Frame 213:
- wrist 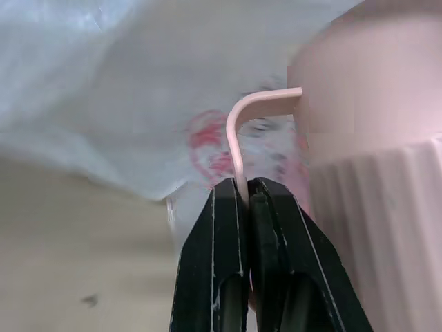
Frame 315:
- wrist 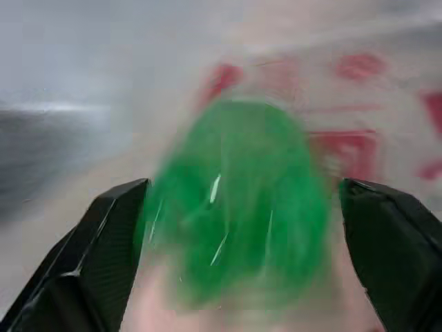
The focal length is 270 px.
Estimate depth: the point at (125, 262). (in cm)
7.6
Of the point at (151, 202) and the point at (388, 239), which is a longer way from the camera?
point at (151, 202)
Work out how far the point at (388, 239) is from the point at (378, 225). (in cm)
0.5
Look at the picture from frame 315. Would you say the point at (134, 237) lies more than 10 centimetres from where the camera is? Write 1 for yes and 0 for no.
0
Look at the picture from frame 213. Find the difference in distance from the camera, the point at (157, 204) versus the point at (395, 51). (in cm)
14.2
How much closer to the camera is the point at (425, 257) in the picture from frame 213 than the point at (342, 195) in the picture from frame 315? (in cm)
3.1
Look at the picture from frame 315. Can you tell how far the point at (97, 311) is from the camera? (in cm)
6.4
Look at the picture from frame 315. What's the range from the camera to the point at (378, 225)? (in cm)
7.5
